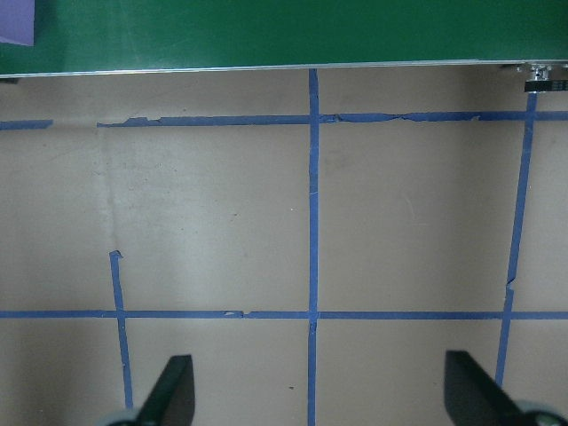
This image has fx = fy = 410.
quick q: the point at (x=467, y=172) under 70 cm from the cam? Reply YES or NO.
YES
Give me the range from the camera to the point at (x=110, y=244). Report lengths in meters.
0.506
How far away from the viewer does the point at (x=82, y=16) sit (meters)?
0.381
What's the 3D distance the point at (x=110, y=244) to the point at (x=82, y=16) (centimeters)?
25.7
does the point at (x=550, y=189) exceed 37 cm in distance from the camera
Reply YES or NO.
YES
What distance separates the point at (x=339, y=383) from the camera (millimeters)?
538
